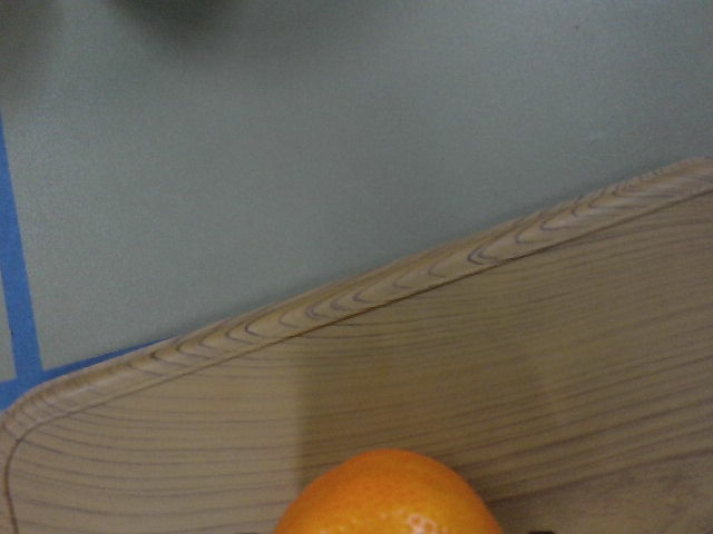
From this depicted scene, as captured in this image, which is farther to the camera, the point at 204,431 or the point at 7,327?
the point at 7,327

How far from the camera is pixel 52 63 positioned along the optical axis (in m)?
0.213

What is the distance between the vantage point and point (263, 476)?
0.169m

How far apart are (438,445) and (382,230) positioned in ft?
0.259

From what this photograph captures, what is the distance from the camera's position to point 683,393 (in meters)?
0.168

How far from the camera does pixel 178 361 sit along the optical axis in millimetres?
177

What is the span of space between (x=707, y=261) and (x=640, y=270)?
2.3 cm

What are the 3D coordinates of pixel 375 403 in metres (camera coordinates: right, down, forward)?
(0.006, 0.045, 0.171)

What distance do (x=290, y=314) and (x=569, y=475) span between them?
105 millimetres

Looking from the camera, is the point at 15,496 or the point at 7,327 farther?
the point at 7,327

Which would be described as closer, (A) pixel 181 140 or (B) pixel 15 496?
(B) pixel 15 496

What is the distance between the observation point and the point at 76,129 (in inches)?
8.18

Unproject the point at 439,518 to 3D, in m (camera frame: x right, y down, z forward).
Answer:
(0.020, 0.060, 0.124)

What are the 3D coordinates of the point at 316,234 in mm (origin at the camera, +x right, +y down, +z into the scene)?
(-15, -13, 197)

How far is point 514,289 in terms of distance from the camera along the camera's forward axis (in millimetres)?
175

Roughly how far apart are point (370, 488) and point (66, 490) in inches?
4.32

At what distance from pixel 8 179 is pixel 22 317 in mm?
56

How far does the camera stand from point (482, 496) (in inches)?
6.51

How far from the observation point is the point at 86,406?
177 mm

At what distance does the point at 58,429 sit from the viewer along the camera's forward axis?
0.577 ft

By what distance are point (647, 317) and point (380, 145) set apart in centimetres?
11.3
